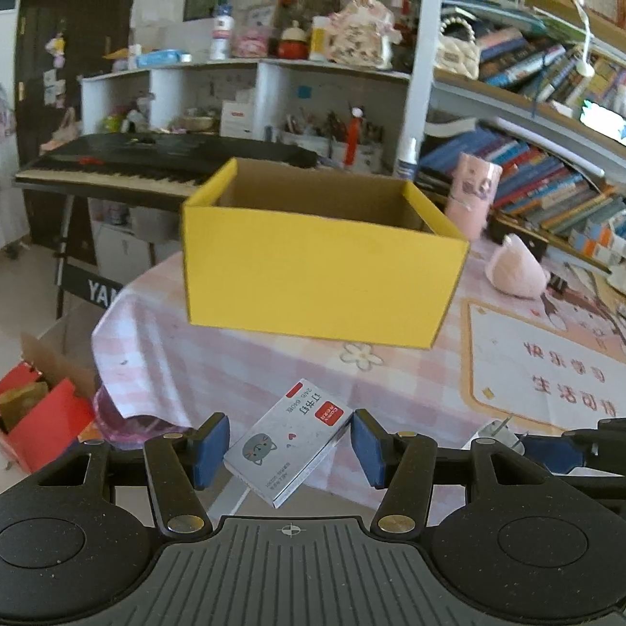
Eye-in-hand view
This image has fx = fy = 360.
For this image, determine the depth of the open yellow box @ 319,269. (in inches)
Approx. 11.3 in

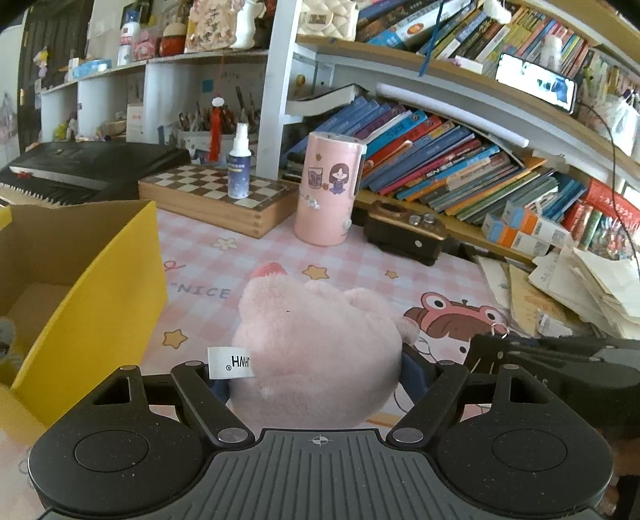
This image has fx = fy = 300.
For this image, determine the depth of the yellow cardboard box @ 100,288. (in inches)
Approx. 6.3 in

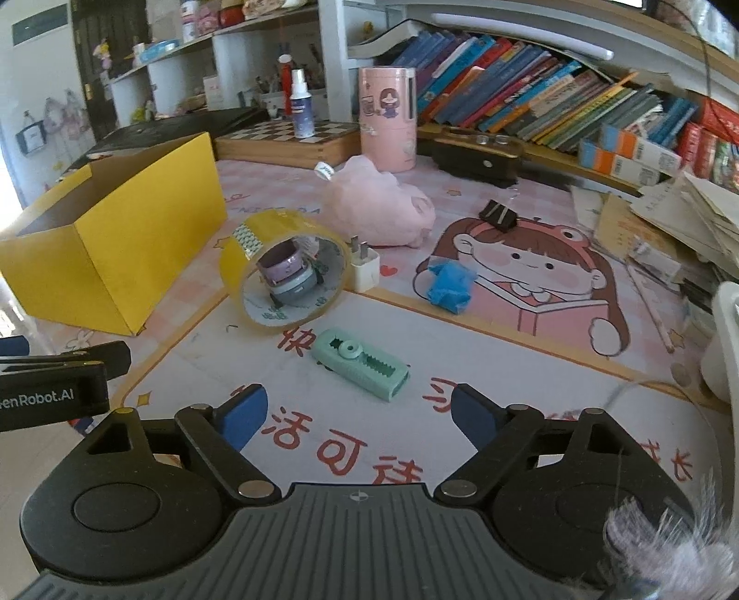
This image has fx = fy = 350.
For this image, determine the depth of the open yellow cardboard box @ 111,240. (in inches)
Approx. 8.8 in

